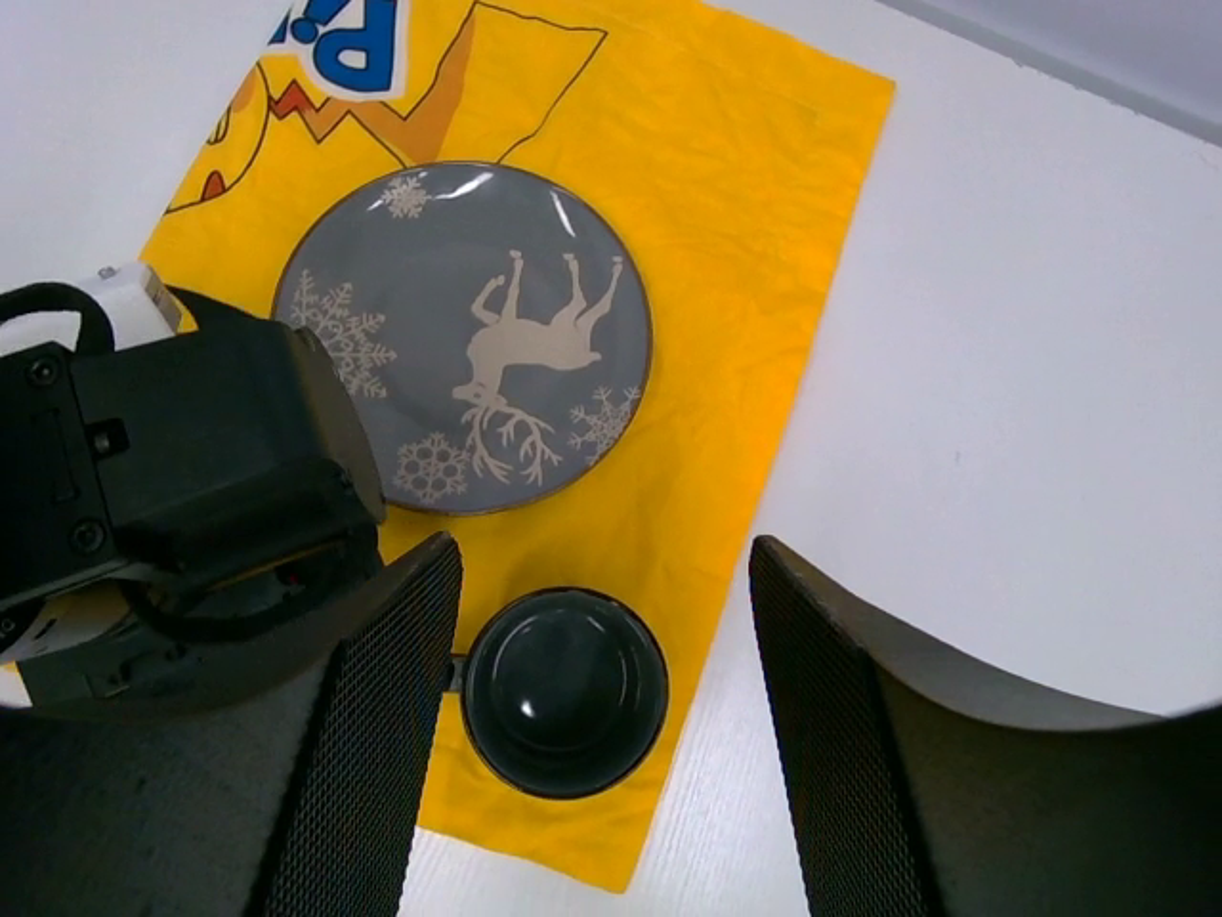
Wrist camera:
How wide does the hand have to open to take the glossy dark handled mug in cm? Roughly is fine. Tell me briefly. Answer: Something like 9 cm.
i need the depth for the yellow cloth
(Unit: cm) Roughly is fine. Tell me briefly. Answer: Looks like 49 cm.
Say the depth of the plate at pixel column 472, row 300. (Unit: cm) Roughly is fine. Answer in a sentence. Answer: It's about 44 cm away.
